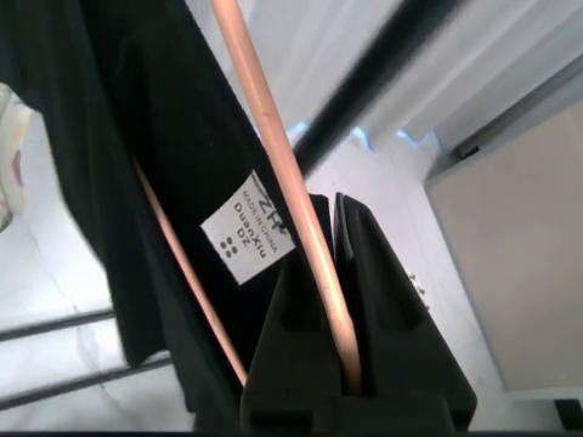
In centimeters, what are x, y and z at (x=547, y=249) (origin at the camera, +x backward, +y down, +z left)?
(-116.2, 9.4, -77.4)

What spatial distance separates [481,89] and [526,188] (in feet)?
1.183

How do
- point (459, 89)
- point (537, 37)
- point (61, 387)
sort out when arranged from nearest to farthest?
point (61, 387) → point (537, 37) → point (459, 89)

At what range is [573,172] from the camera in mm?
1084

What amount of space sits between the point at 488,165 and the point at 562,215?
282mm

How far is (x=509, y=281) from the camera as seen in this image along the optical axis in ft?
4.156

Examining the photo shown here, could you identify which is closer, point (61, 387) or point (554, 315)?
point (61, 387)

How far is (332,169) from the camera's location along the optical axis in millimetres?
1390

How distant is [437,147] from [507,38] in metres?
0.585

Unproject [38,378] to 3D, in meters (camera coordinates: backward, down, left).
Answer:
(-0.891, 0.363, 0.574)

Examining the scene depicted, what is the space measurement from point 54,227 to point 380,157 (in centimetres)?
109.4

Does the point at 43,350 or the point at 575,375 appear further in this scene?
the point at 575,375

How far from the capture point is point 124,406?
930 mm

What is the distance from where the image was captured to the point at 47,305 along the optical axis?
0.946 metres

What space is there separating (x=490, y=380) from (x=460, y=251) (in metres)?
0.444

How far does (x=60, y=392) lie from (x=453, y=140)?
60.40 inches

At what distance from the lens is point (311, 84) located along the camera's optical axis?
1173mm

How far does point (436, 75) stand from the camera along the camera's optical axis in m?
1.147

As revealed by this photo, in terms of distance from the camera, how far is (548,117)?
113.7 centimetres

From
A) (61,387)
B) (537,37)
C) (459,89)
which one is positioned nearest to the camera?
(61,387)

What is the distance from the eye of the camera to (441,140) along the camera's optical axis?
161.1 cm

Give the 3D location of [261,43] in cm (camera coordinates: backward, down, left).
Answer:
(-97.4, -43.6, 7.3)

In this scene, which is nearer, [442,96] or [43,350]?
[43,350]
